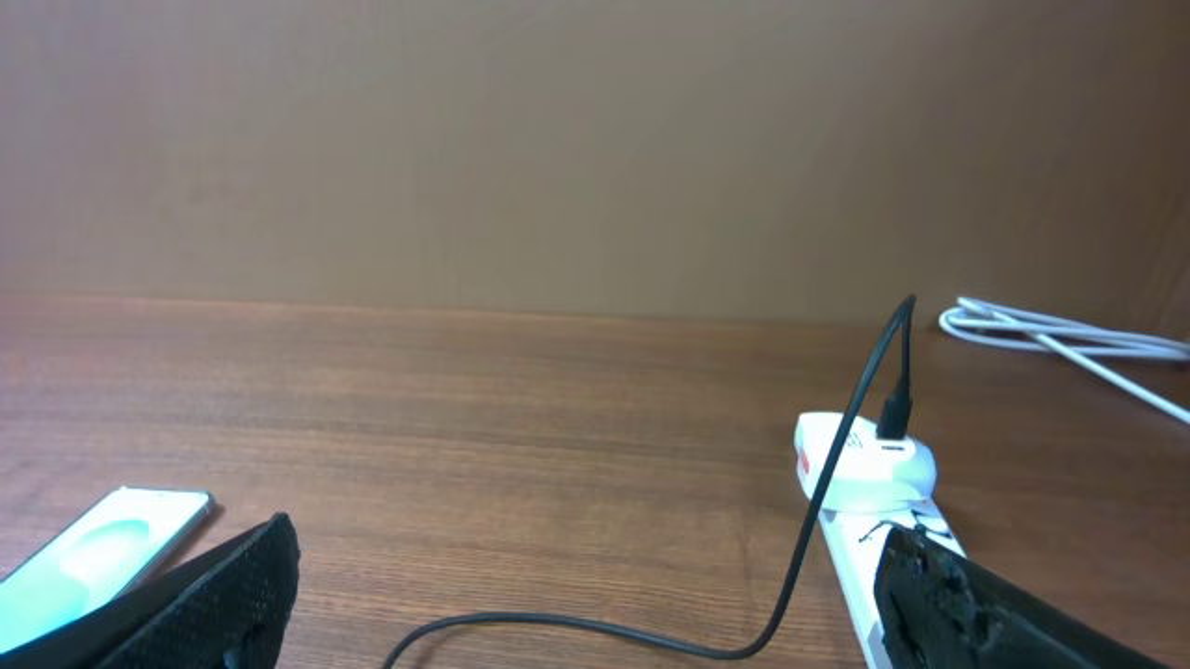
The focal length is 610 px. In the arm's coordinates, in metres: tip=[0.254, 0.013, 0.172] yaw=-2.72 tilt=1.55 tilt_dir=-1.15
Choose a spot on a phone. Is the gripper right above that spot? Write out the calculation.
Phone: pixel (138, 523)
Going straight down, the gripper lands: below the picture
Error right in the picture ≈ -0.259 m
Error up in the picture ≈ 0.192 m
Picture right, in the arm's axes = (cos(yaw), sin(yaw)) = (cos(-2.72), sin(-2.72)) = (-0.912, -0.409)
Picture up, in the arm's axes = (-sin(yaw), cos(yaw)) = (0.409, -0.912)
Move = error right * picture right + error up * picture up = -0.259 * (-0.912, -0.409) + 0.192 * (0.409, -0.912) = (0.315, -0.069) m
Target = tip + move = (0.254, 0.013) + (0.315, -0.069) = (0.569, -0.056) m
Length of the move = sqrt(0.315^2 + (-0.069)^2) = 0.322 m
Lined up (within 0.02 m)? 0.322 >= 0.02, so no
